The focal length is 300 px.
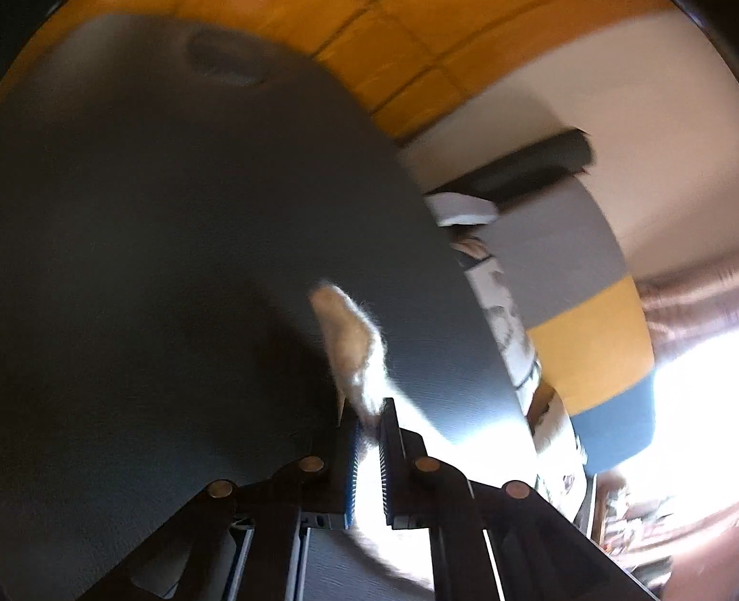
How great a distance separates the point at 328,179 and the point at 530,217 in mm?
815

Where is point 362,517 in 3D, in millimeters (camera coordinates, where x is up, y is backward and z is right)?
(-116, -128, -4)

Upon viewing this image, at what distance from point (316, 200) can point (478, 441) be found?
26.5cm

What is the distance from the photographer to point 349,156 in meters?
0.304

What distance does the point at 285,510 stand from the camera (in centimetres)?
5.7

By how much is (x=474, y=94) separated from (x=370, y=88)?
562 millimetres

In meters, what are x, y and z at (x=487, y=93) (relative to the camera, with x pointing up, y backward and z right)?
(0.927, -0.991, 0.515)

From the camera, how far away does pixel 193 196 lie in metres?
0.149

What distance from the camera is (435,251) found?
1.134 feet

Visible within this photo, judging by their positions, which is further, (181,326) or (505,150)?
(505,150)

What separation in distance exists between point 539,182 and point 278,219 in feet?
3.159

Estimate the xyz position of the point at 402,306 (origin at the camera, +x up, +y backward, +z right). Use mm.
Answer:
(-5, -249, 28)

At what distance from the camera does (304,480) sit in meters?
0.070

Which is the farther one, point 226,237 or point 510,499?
point 226,237

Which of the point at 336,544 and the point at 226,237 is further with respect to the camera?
the point at 226,237

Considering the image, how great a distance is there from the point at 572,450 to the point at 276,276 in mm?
1053

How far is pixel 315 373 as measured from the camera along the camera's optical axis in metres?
0.161

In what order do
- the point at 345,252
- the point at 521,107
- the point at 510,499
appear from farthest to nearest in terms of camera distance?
1. the point at 521,107
2. the point at 345,252
3. the point at 510,499

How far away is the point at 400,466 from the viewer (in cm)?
8.1

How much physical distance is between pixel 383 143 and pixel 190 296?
0.382 meters

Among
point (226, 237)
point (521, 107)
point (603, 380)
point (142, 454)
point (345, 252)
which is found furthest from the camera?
point (521, 107)

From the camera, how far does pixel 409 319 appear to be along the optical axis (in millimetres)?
249

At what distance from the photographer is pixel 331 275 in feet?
0.670
